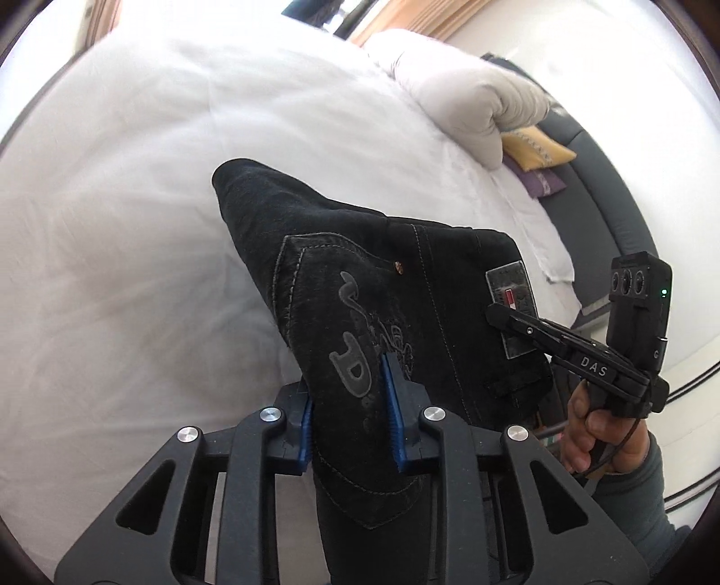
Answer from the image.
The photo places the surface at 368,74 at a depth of 830 millimetres.
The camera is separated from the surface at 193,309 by 194 millimetres.
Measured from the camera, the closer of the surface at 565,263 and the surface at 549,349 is the surface at 549,349.
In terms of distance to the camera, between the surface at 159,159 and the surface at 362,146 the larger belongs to the surface at 362,146.
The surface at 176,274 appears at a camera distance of 195 millimetres.
